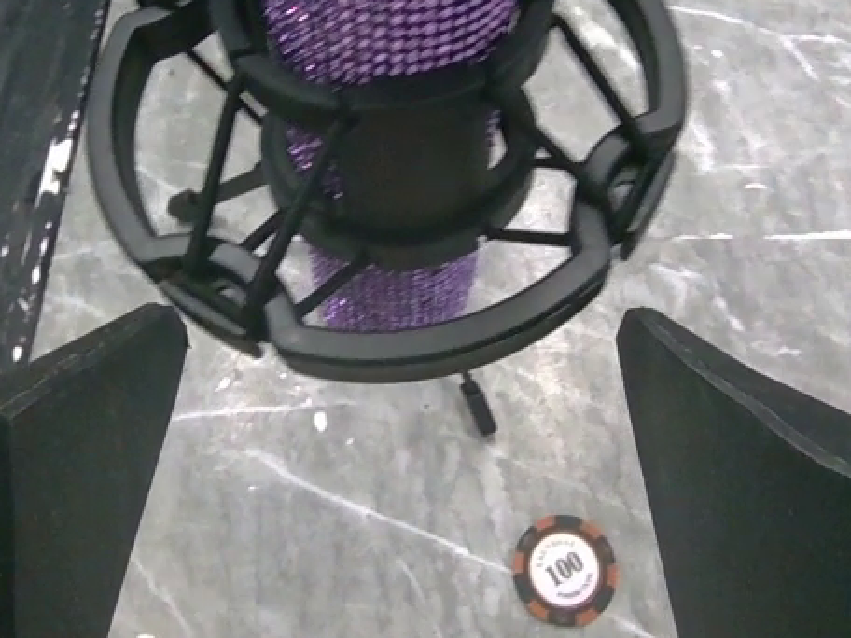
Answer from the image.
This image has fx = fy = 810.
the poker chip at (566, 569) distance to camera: 12.2 in
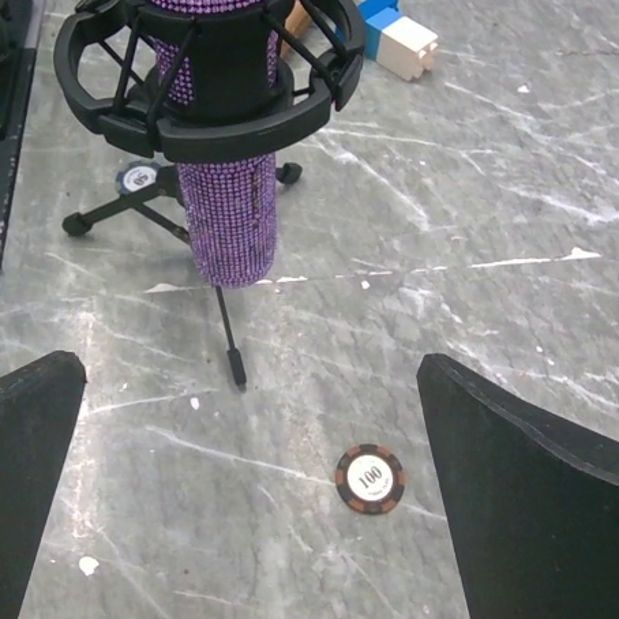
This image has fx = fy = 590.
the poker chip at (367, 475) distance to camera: 13.5 in
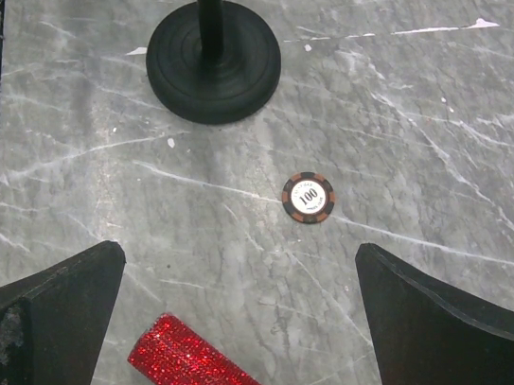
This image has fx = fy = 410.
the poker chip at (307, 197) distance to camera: 12.2 in
